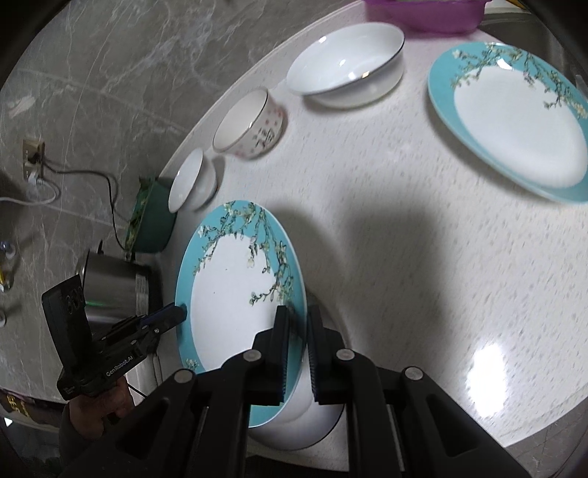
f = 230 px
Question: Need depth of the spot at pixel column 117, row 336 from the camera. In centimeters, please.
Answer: Roughly 20.6 centimeters.

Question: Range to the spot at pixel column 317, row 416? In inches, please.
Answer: Roughly 6.0 inches.

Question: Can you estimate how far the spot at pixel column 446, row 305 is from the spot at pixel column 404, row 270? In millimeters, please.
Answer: Roughly 38 millimeters.

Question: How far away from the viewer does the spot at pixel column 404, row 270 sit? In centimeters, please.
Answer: Roughly 13.6 centimeters.

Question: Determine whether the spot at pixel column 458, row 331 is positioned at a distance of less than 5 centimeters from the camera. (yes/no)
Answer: No.

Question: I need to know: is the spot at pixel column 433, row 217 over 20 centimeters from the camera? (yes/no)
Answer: No.

